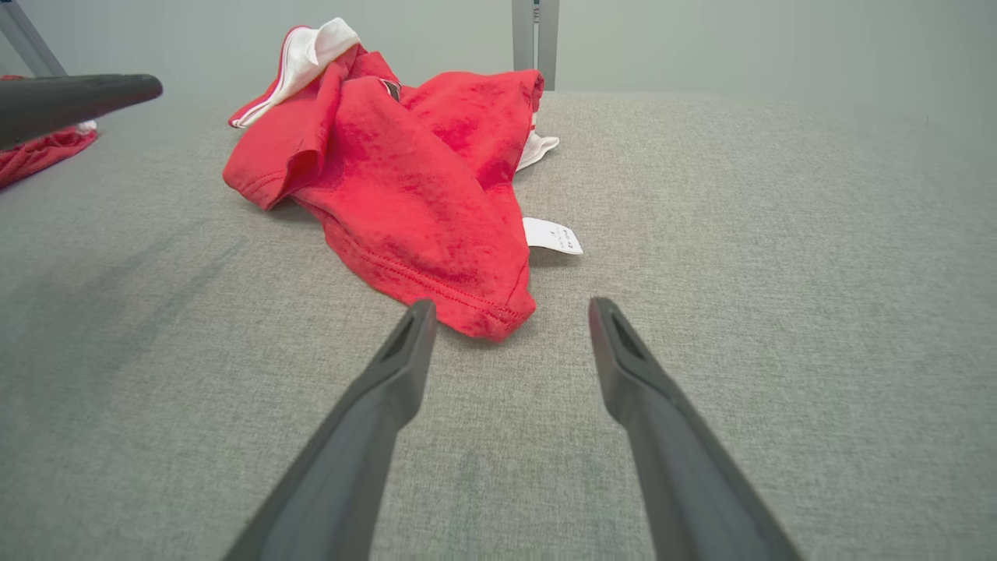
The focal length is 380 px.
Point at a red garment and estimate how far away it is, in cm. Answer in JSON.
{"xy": [396, 168], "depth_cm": 21.7}
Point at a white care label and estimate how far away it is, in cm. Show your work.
Location: (551, 236)
Edge pixels: (525, 231), (578, 241)
Size in pixels = √((578 - 525)² + (241 - 231)²) = 54 px
Physical size ≈ 3.0 cm
Depth = focal length × physical size / size in pixels = 380 × 3.0 / 54 = 21.1 cm
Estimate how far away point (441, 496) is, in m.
0.151
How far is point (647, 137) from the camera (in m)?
0.313
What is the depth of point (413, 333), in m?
0.091
